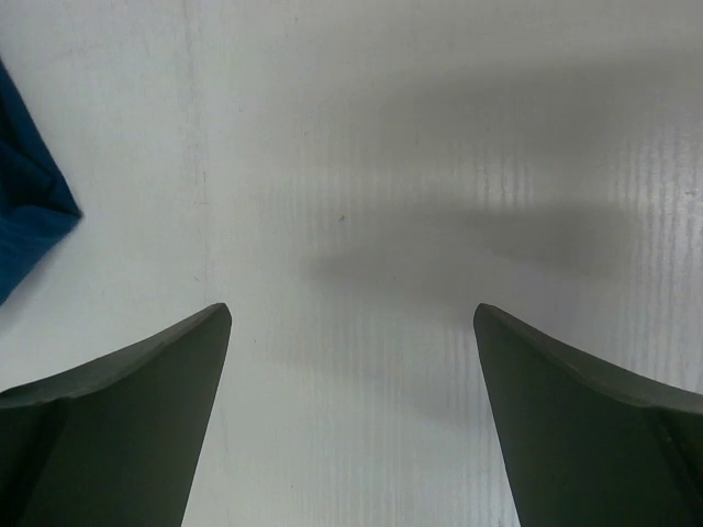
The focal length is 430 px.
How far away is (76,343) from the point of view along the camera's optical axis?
0.985 ft

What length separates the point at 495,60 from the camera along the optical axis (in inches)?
6.19

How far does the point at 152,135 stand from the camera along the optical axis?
23.5cm

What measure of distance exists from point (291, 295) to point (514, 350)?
122mm

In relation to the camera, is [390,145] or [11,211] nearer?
[390,145]

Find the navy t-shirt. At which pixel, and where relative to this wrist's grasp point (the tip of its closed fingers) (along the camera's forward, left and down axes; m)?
[29, 236], offset (0.123, 0.206, -0.039)

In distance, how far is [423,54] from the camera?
0.167 m

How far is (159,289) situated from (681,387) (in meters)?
0.255

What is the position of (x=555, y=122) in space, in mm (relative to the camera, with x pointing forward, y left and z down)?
(153, -73, -53)

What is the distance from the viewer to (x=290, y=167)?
20.1 centimetres

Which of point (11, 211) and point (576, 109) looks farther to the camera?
point (11, 211)

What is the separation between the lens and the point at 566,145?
0.152 meters

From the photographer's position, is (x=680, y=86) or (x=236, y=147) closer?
(x=680, y=86)

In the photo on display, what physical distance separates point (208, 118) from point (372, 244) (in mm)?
109

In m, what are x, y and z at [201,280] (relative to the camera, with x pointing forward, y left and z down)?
(0.238, 0.084, 0.006)

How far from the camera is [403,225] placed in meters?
0.183

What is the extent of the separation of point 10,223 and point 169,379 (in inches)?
9.74

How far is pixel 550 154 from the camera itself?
0.155m
